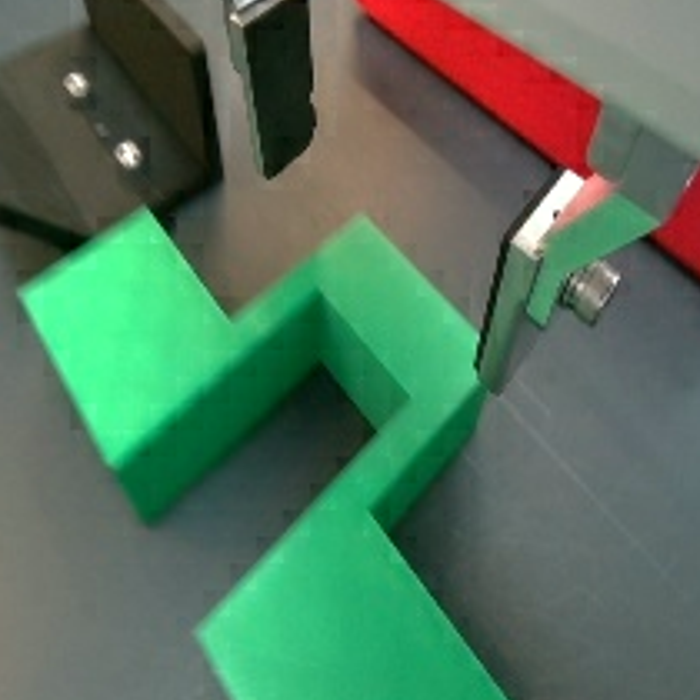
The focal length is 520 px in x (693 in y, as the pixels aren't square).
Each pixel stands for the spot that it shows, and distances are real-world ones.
### Point x=85, y=395 is how far from point x=478, y=308?
13.8 centimeters

### Depth reading at point x=381, y=468?
13.8 centimeters

### From the camera, how far is point x=478, y=308?
20.2 centimeters

### Which is further into the scene, point x=85, y=395 or point x=378, y=408?
point x=378, y=408

### depth of point x=425, y=258 relative to point x=215, y=538, how much more
5.5 centimeters

